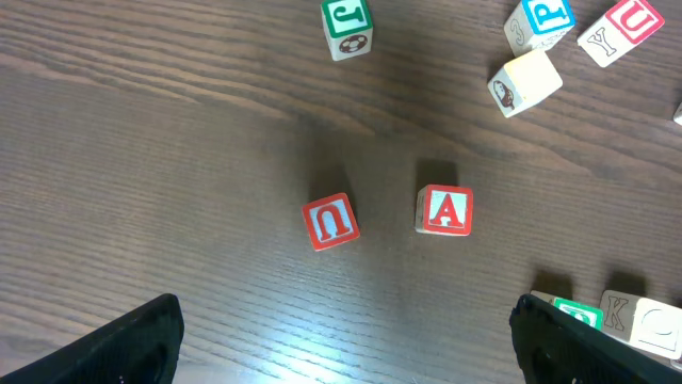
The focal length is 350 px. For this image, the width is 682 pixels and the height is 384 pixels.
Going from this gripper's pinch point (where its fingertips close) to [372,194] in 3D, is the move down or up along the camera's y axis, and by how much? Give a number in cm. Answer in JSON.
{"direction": "up", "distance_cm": 3.2}

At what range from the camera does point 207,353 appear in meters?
0.238

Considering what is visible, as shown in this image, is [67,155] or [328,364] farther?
[67,155]

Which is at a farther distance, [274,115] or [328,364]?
[274,115]

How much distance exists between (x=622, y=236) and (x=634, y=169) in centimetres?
5.0

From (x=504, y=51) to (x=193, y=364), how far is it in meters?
0.321

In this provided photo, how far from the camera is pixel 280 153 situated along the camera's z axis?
25.5cm

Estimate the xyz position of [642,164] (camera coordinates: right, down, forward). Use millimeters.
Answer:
(217, -20, 249)

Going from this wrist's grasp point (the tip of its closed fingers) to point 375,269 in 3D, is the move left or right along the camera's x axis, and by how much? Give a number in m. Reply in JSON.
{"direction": "right", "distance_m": 0.023}

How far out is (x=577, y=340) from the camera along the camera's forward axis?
68 millimetres

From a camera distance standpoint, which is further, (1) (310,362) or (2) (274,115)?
(2) (274,115)

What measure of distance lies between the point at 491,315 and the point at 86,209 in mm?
301

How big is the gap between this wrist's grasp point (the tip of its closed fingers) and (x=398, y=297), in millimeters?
155

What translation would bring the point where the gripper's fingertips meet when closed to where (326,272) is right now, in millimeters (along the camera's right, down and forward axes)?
(-11, 22, 148)

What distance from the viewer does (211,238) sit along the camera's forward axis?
24.8 cm

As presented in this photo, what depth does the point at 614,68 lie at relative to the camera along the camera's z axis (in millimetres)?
259

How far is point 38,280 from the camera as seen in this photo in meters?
0.247

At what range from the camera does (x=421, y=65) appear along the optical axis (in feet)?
0.859

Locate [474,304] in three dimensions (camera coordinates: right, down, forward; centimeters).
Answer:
(9.1, 7.7, 23.9)

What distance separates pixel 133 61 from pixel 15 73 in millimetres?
93

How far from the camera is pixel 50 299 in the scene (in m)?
0.245

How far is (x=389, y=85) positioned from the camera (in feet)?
0.854

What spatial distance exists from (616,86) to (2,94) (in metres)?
0.469

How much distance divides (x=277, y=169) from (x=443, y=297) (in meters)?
0.149

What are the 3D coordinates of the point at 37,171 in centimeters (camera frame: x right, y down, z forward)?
(-23.0, -1.6, 25.7)
